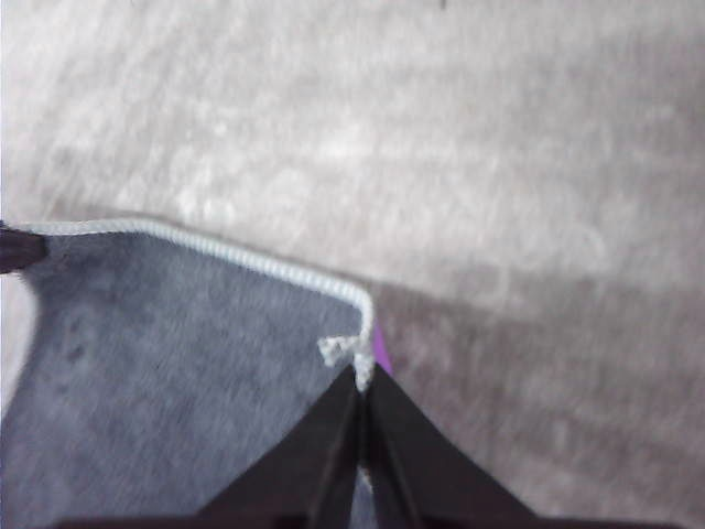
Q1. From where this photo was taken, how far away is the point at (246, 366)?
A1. approximately 0.18 metres

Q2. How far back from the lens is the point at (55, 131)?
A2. approximately 0.34 metres

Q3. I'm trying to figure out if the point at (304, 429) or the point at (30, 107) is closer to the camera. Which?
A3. the point at (304, 429)

